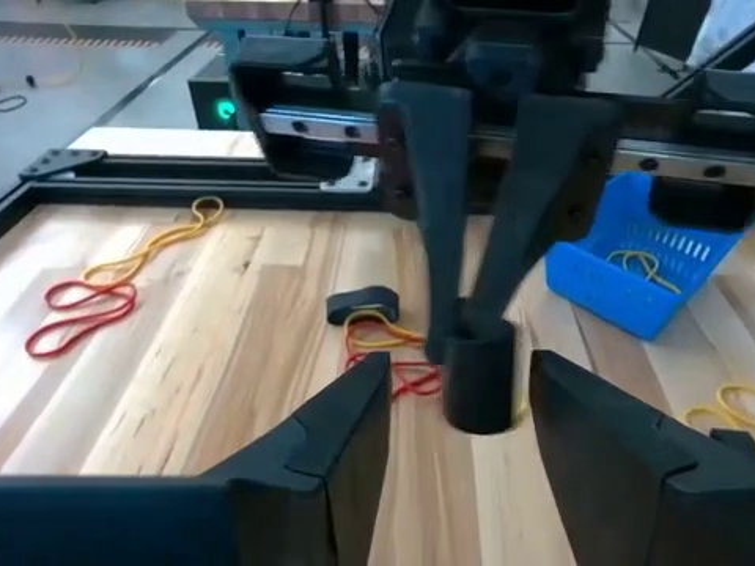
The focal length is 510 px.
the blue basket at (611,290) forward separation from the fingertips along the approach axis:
0.248 m
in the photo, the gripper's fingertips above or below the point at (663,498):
Above
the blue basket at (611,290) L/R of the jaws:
Right
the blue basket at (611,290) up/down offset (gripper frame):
Down: 0.072 m
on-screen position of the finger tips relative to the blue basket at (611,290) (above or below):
Below
